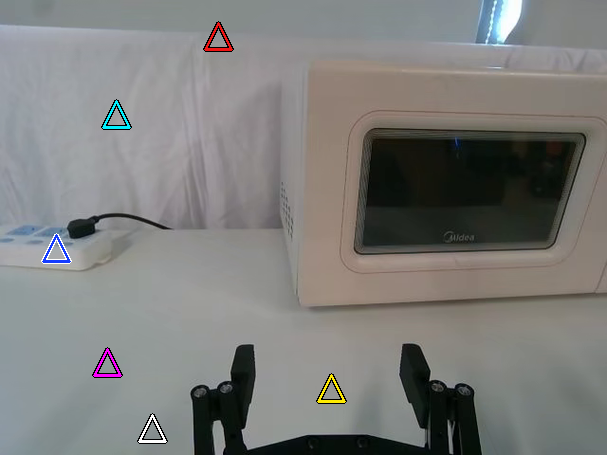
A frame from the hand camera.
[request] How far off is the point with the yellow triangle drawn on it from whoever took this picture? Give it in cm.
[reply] 30.3 cm
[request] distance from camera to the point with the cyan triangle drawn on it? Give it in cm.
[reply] 61.1 cm
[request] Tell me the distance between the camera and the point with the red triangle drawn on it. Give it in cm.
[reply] 59.6 cm
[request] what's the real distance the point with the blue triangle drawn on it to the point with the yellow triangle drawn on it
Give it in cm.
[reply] 39.3 cm
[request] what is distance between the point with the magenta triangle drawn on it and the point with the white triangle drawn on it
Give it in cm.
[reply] 9.3 cm
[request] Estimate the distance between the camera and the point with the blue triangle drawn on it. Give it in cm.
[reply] 47.4 cm
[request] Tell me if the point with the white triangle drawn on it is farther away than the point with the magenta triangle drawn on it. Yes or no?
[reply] no
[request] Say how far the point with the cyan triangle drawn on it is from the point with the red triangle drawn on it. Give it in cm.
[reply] 20.9 cm
